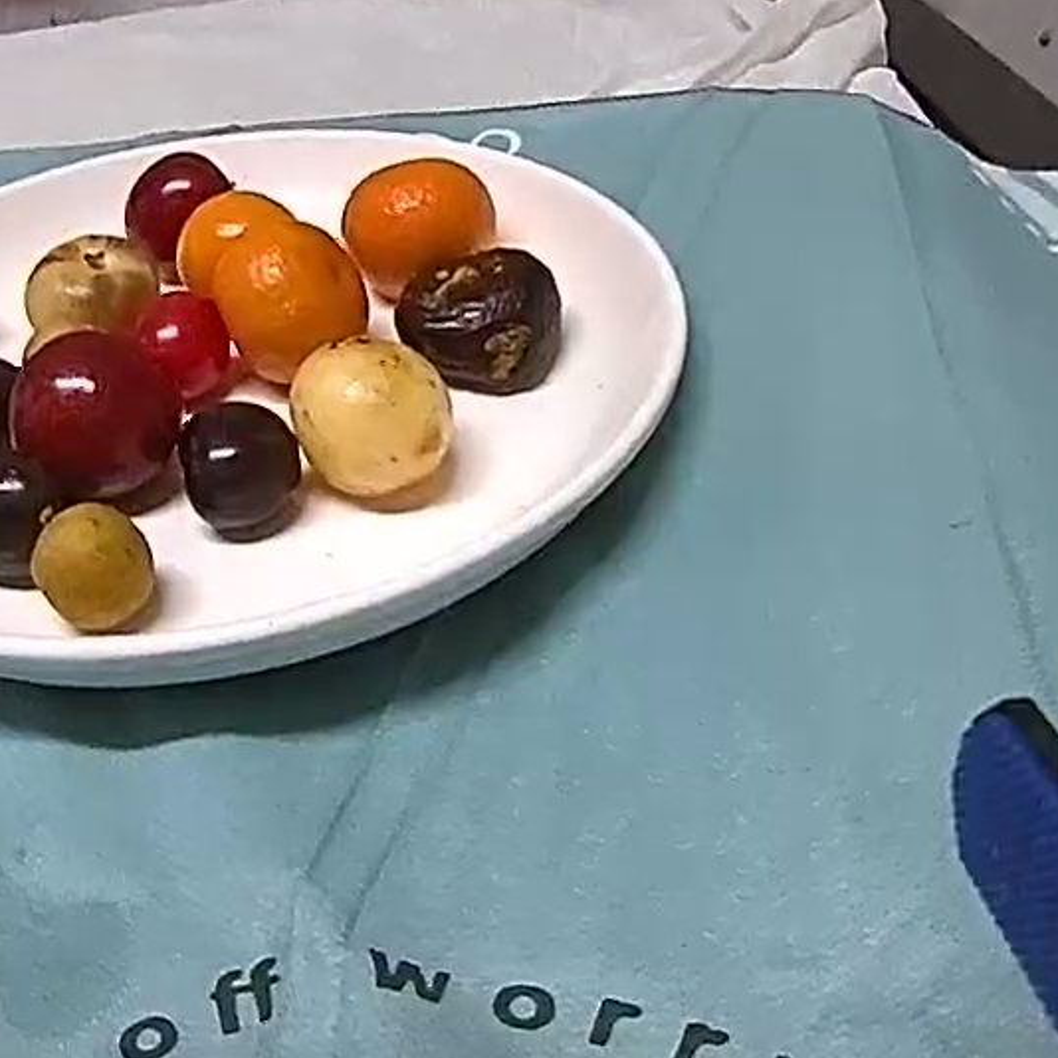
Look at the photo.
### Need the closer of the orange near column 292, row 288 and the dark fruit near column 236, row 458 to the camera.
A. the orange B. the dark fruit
B.

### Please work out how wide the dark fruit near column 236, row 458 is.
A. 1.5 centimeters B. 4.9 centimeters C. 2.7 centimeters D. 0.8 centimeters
C.

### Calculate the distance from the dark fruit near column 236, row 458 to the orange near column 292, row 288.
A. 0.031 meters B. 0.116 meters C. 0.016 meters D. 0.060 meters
D.

